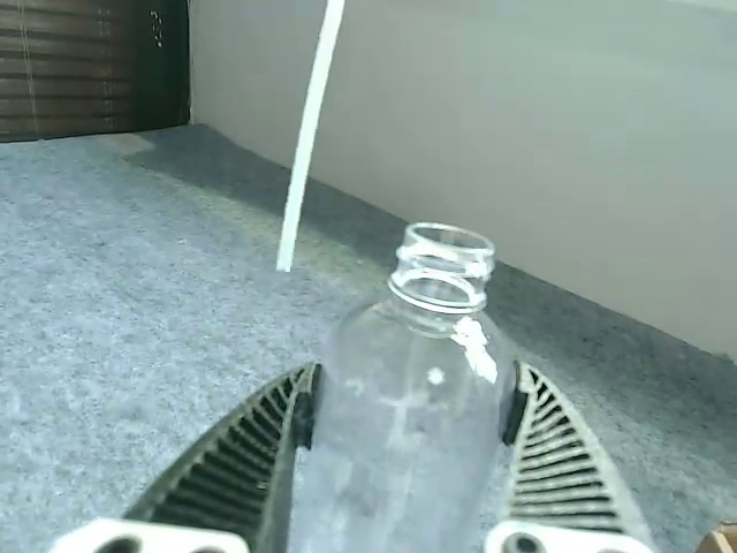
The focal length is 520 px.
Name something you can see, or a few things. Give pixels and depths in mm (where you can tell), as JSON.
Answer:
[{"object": "bottle", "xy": [415, 393], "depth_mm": 107}, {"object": "dip tube", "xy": [309, 138]}]

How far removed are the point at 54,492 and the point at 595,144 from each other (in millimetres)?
425

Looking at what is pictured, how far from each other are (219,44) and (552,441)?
67.4 cm

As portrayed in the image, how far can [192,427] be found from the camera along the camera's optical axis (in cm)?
27.2

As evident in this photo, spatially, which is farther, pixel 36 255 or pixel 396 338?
pixel 36 255

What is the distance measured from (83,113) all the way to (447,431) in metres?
0.651

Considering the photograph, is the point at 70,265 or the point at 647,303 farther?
the point at 647,303

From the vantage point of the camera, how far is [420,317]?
0.362 feet

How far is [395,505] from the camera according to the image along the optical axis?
113 mm

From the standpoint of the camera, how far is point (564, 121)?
0.434 meters

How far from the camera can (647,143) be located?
402 mm

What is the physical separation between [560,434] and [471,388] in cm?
1.9

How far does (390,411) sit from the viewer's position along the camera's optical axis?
0.353 feet

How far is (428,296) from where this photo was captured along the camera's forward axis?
4.22 inches

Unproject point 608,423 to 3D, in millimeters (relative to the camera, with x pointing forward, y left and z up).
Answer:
(328, -142, -92)

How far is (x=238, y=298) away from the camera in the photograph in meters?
0.381

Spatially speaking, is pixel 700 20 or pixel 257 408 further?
pixel 700 20

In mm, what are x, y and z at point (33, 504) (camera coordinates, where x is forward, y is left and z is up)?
(222, 150, -97)
